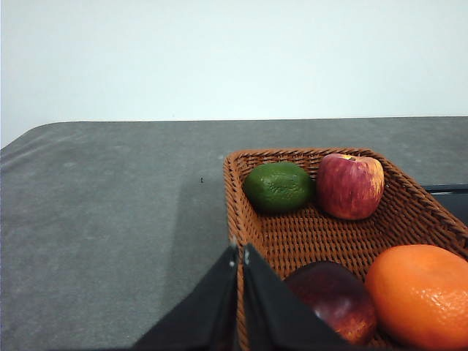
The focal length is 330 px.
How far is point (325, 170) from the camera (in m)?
0.358
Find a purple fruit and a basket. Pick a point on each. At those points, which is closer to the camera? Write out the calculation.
Purple fruit: at (331, 298), depth: about 20.3 cm
Basket: at (308, 238), depth: about 34.5 cm
Comparison: 20.3 < 34.5
Answer: purple fruit
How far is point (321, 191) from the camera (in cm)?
36.3
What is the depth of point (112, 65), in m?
0.681
